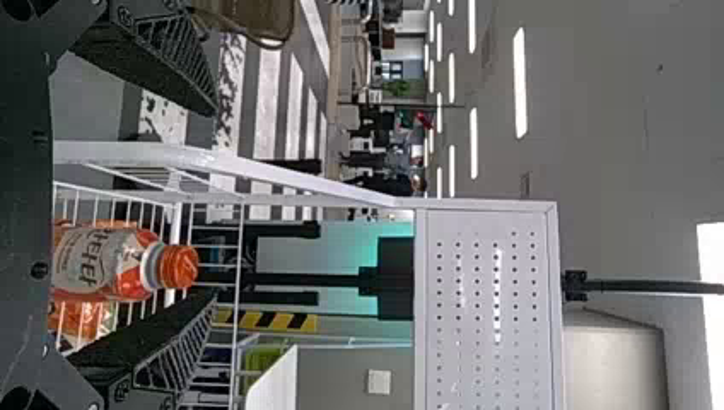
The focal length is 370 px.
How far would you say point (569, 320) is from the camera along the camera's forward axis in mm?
2187

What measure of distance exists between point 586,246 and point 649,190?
70.8cm

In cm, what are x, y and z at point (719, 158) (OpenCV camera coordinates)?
(168.7, -21.5, 173.0)

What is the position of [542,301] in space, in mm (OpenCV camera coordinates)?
(236, 128, 482)

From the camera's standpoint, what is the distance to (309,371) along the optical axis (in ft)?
6.924

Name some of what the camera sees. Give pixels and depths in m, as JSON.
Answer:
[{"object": "orange-capped bottle", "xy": [106, 263], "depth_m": 0.288}]

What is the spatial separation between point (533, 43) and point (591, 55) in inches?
48.50

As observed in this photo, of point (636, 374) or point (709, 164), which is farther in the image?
point (636, 374)

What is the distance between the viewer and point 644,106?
2.260 m

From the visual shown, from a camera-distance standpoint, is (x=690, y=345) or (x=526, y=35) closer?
(x=690, y=345)

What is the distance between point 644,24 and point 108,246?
308.4 cm

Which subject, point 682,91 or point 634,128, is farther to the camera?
point 634,128

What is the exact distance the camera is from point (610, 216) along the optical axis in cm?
249.9

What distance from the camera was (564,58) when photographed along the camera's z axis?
332.3cm

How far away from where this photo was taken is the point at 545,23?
373.1 cm

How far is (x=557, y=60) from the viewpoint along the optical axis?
11.276ft

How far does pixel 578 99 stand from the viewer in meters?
3.032

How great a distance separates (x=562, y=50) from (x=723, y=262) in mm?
2408
